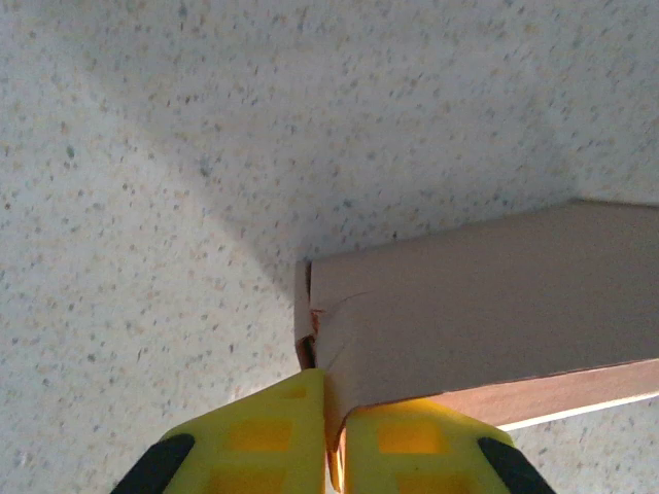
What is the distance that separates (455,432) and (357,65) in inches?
6.84

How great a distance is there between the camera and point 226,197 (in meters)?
0.199

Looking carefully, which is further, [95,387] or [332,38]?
[95,387]

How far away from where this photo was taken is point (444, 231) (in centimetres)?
20.1

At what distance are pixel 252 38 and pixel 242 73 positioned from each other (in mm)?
17

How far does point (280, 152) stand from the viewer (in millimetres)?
197

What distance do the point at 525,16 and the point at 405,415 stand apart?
20.4 cm

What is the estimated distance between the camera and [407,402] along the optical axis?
7.4 cm

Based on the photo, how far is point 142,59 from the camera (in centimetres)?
18.6

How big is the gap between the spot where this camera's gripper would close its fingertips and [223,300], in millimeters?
127

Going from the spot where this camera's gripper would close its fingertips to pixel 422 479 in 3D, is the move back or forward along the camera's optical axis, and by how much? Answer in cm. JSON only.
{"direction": "back", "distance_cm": 3.5}

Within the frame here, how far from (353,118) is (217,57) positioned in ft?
0.231

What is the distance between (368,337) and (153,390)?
167 millimetres

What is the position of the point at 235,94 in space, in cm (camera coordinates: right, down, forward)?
(-4.5, -7.3, 19.1)

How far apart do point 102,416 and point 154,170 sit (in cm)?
13.5

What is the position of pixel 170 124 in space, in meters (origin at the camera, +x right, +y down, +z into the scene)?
(-0.076, -0.059, 0.192)

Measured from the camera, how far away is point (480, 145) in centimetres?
20.2

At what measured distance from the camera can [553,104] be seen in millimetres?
200

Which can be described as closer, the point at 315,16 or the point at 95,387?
the point at 315,16

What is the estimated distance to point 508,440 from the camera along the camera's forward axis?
0.062 meters

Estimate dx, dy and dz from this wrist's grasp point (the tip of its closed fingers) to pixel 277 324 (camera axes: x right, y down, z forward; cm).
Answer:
(-2.9, 0.7, 11.8)

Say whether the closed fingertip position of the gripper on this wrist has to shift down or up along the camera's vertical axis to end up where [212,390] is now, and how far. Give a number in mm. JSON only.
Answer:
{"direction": "down", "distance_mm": 43}

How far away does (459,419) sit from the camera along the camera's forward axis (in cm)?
6.8

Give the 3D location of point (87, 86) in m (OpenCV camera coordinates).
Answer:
(-0.114, -0.075, 0.187)

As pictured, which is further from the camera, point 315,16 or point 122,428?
point 122,428
